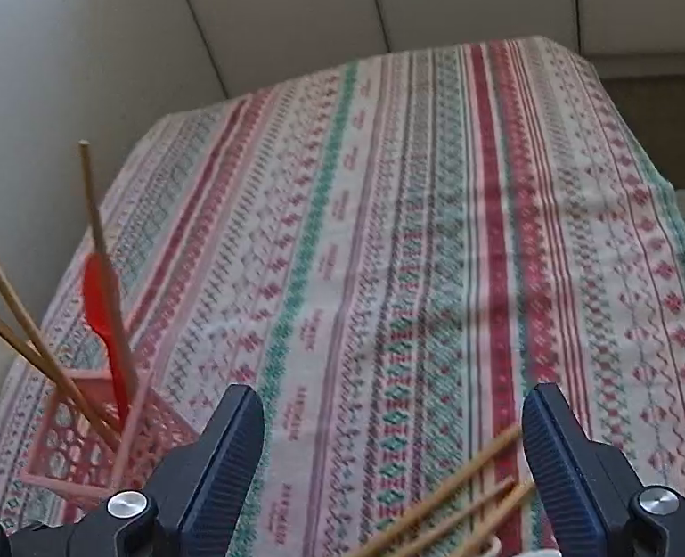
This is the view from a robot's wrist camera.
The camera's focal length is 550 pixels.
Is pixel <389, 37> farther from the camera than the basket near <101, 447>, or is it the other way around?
pixel <389, 37>
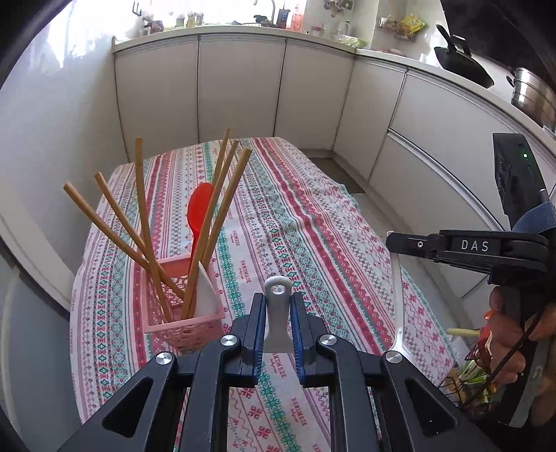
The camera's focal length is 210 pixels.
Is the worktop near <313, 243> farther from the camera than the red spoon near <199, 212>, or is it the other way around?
worktop
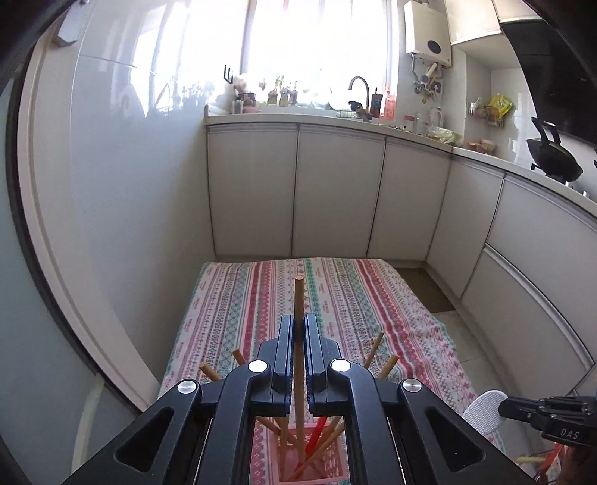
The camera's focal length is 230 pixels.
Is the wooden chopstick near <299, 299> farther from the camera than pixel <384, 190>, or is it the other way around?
pixel <384, 190>
